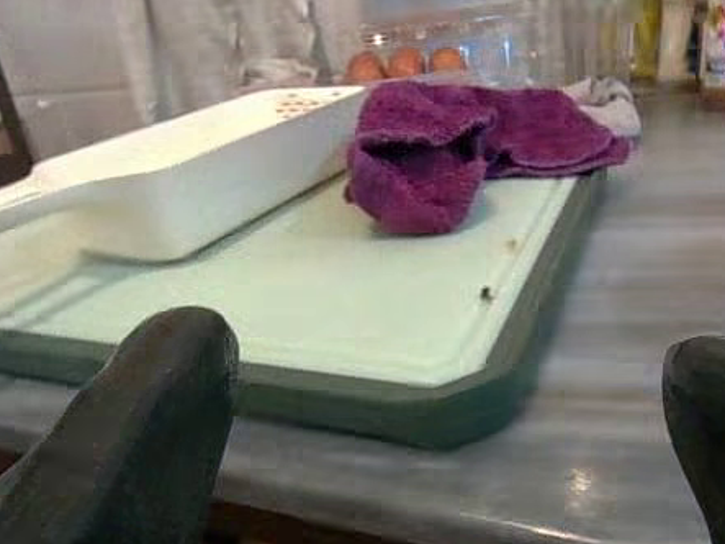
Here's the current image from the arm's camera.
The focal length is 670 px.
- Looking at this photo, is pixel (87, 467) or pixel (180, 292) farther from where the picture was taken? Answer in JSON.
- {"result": "pixel (180, 292)"}
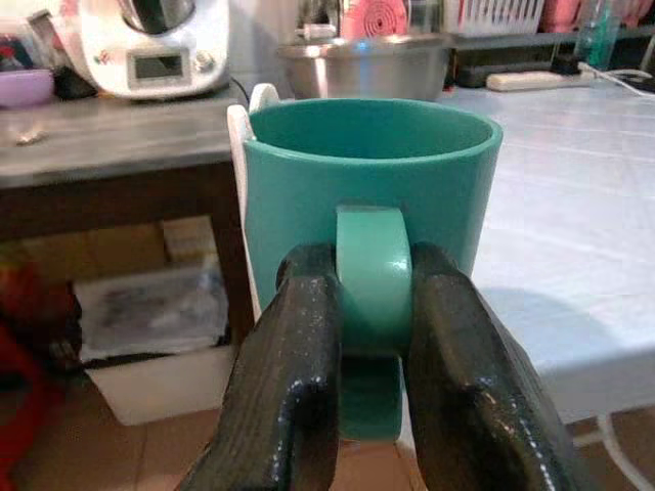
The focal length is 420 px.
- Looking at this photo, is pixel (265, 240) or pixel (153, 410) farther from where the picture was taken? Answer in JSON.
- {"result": "pixel (153, 410)"}
